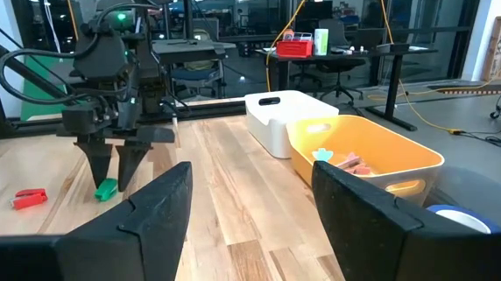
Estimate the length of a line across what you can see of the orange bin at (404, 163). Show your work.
Physical size: about 22.0 cm
Opposite edges: (290, 143), (437, 168)
Size in pixels = sqrt((437 - 290)^2 + (168 - 143)^2) = 149 px
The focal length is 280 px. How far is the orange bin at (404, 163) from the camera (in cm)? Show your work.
Distance = focal length * physical size / size in pixels = 280 * 22.0 / 149 = 41.3 cm
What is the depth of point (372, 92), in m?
4.073
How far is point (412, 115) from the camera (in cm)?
316.1
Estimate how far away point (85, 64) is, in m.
0.349
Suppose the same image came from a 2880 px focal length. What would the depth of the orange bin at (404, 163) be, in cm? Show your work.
Distance = focal length * physical size / size in pixels = 2880 * 22.0 / 149 = 425.2 cm
